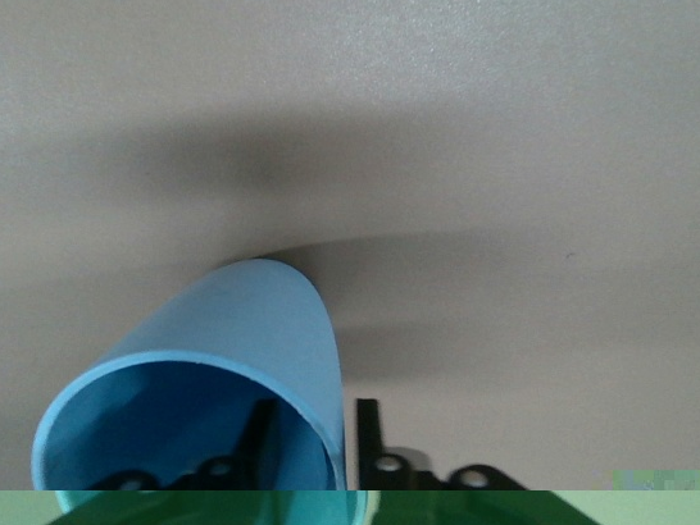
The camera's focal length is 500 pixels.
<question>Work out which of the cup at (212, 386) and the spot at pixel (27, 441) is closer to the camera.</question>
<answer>The cup at (212, 386), by the look of it.</answer>
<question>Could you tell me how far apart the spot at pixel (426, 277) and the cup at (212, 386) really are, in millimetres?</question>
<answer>Close to 105 mm.</answer>
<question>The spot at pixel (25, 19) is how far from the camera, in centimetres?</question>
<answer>That's 18.8 cm.</answer>
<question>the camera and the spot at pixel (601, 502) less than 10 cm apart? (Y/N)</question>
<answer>N</answer>
